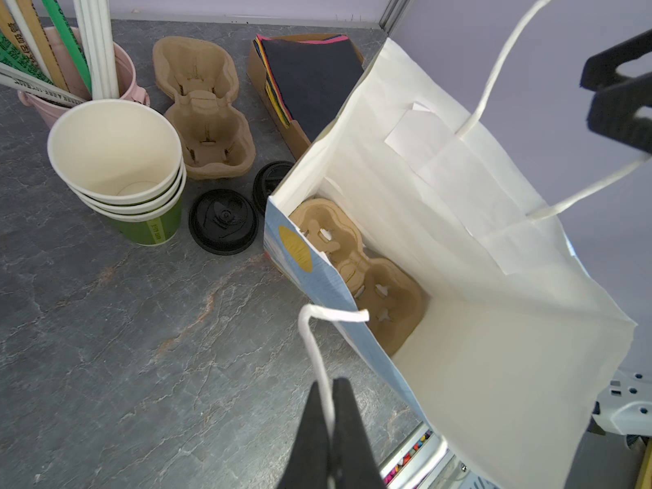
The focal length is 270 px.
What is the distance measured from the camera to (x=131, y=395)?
286 millimetres

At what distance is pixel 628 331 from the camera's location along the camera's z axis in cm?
19.7

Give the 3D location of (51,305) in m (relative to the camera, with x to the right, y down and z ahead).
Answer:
(-0.285, 0.058, 0.284)

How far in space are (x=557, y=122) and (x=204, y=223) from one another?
66.5 centimetres

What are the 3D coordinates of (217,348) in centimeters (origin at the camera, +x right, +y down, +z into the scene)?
(-13.0, 11.6, 33.0)

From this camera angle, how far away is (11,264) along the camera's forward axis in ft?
0.926

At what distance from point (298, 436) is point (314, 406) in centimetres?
1.1

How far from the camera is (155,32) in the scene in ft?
1.427

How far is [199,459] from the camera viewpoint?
29.2 cm

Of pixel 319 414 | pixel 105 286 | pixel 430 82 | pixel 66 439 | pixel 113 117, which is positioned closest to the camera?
pixel 319 414

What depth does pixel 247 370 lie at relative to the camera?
33.4 cm

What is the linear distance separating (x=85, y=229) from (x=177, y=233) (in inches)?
3.71

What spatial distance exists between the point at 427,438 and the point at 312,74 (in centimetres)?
56.2

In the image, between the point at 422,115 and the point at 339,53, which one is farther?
the point at 339,53

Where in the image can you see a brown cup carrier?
[355, 261]

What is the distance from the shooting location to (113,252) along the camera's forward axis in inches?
12.58

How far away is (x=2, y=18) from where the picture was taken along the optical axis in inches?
8.90

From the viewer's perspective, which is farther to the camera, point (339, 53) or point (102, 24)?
point (339, 53)
